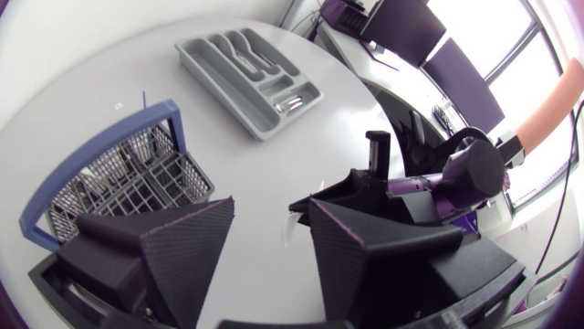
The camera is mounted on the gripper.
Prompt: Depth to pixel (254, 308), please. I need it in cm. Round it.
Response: Depth: 27 cm.

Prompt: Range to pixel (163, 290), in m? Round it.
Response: Maybe 0.04 m.

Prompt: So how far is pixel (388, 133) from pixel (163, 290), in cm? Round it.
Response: Roughly 20 cm in a straight line.

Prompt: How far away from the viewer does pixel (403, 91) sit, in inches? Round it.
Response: About 42 in.

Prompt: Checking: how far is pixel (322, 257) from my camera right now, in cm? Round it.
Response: Somewhere near 8 cm.

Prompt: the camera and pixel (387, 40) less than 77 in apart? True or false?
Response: true

